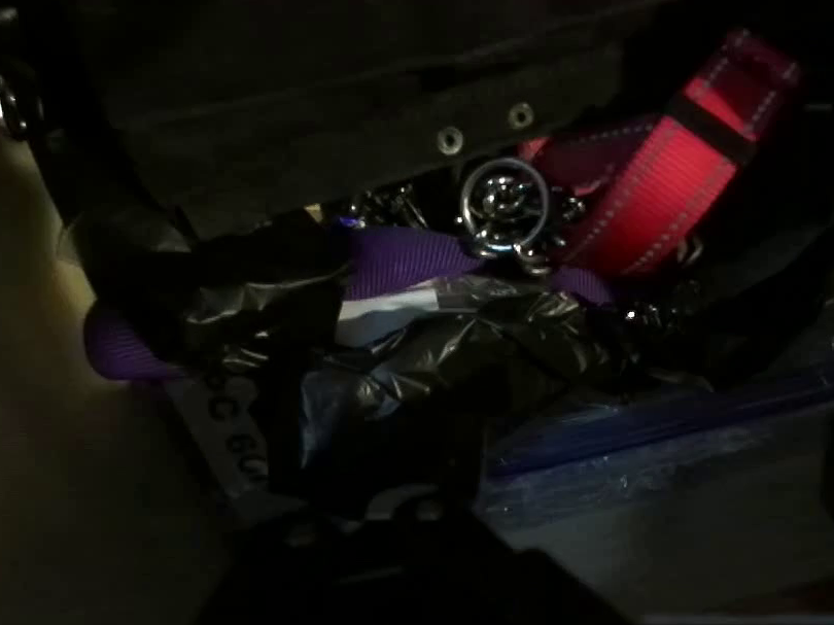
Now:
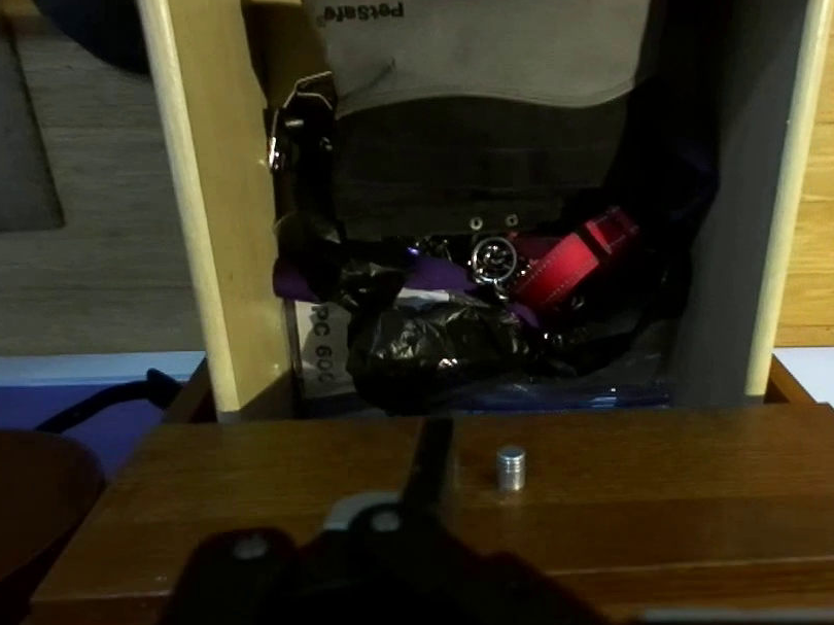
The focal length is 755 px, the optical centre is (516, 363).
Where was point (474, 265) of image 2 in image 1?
[469, 223]
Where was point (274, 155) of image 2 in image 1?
[4, 101]
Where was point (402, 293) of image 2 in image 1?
[345, 313]
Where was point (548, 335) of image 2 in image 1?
[634, 312]
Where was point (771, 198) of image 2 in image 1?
out of view
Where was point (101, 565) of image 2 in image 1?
out of view
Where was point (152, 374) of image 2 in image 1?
hidden
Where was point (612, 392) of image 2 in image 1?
[769, 390]
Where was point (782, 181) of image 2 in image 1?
out of view
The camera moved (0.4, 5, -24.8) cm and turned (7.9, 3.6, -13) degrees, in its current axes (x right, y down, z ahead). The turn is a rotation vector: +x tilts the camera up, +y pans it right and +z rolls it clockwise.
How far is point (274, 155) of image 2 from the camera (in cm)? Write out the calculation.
Same point in image 1: (4, 101)
Lens distortion: small
With the camera's turn undone = (4, 101) rotated by (-7.9, -3.6, 13) degrees = (20, 93)
Disparity in x = 20 − 274 = -254 px
Pixels from centre = 20 − 516 = -496 px
Depth = (focal length × move right − pixels from centre × move ahead) ÷ disparity = (755 × 0.4 − (-496) × (-24.8)) ÷ (-254) = (302 − 12300.8) ÷ (-254) = -11998.8 ÷ (-254) = 47.2 cm
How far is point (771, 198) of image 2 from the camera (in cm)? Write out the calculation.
Same point in image 1: out of view, so can't triangulate
Estimated depth ≈ 37.9 cm
